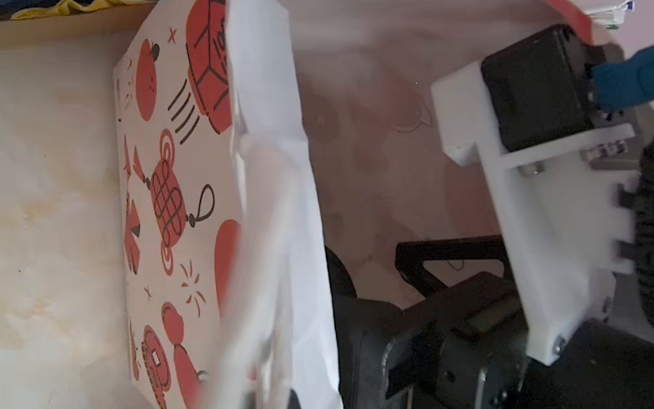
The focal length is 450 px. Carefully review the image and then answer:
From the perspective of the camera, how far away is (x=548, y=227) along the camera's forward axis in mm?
155

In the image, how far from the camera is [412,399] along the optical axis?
150 millimetres

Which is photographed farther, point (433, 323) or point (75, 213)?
point (75, 213)

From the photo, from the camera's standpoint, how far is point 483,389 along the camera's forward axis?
135mm

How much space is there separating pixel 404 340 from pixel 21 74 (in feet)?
0.902

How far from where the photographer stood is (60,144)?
0.907ft

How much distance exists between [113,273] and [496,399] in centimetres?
25.3

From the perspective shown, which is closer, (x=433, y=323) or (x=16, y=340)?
(x=433, y=323)

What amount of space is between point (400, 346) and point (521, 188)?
6.0 cm

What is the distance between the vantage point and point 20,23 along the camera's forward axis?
0.225 meters

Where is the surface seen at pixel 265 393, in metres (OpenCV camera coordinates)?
(-0.012, 0.033, 0.087)

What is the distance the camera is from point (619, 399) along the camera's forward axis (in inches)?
5.57

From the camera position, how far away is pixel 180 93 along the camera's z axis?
16.1 cm

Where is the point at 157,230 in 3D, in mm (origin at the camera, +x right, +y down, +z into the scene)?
(-80, 11, 203)

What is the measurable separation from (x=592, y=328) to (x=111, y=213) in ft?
0.901

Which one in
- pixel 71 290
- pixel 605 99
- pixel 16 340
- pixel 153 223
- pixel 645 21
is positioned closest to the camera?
pixel 605 99

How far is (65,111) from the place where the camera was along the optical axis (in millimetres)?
278

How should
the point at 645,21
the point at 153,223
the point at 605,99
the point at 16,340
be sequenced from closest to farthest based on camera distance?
the point at 605,99 → the point at 153,223 → the point at 16,340 → the point at 645,21

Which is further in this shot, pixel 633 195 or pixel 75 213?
pixel 75 213

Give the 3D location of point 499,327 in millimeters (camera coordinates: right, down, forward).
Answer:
(49, 33, 145)

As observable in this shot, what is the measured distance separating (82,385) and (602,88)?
1.034 ft

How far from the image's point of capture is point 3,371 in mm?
253

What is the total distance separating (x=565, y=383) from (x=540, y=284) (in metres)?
0.028
